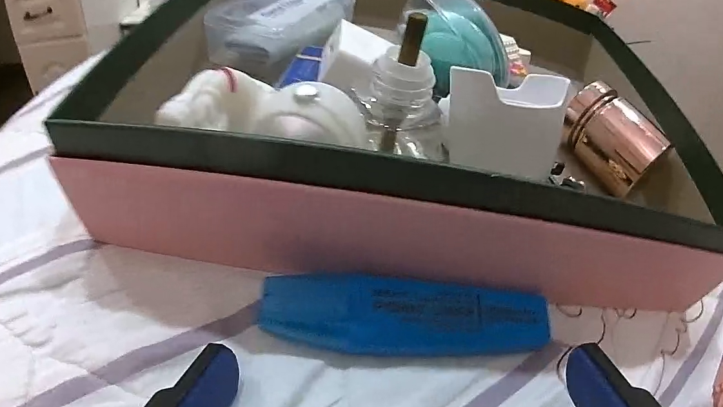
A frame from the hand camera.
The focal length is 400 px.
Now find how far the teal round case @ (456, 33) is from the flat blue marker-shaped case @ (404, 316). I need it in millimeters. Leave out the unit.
148
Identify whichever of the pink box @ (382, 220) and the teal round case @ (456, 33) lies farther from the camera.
teal round case
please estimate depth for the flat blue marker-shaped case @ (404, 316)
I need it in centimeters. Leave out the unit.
12
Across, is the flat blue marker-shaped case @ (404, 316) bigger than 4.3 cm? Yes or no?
no
